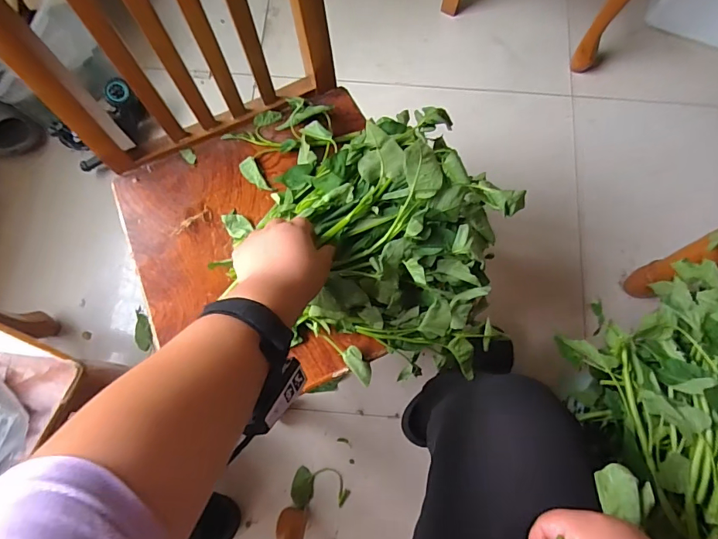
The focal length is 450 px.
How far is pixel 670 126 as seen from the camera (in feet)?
3.43

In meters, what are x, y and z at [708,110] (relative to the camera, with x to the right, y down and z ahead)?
(0.791, -0.360, 1.011)

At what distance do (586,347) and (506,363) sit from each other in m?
0.28

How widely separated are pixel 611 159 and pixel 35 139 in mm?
1357

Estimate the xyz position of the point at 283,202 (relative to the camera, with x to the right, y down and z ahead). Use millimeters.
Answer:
(-96, -85, 569)

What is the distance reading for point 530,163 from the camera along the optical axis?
1113mm

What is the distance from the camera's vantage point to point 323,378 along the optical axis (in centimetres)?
53.4

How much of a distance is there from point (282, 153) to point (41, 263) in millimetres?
738

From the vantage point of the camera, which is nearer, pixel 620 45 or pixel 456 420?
pixel 456 420

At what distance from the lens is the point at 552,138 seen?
111.2cm

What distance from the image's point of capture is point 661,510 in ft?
1.90

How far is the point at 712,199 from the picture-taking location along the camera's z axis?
1.04 metres

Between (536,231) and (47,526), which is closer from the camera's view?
(47,526)

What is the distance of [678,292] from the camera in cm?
67.1

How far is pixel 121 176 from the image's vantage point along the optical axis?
604 mm

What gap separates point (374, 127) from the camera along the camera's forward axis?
0.60 m

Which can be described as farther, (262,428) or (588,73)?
(588,73)

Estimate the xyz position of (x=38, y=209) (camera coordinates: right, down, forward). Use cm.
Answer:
(-74.3, -13.9, 103.4)

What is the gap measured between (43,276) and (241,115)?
2.289ft

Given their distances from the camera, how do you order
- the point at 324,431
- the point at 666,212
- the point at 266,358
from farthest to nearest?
the point at 666,212 → the point at 324,431 → the point at 266,358

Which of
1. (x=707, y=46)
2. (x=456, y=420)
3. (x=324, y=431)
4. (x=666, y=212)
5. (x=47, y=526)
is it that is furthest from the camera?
(x=707, y=46)

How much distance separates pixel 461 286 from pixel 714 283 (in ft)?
1.31

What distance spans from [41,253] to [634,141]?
1.40 m
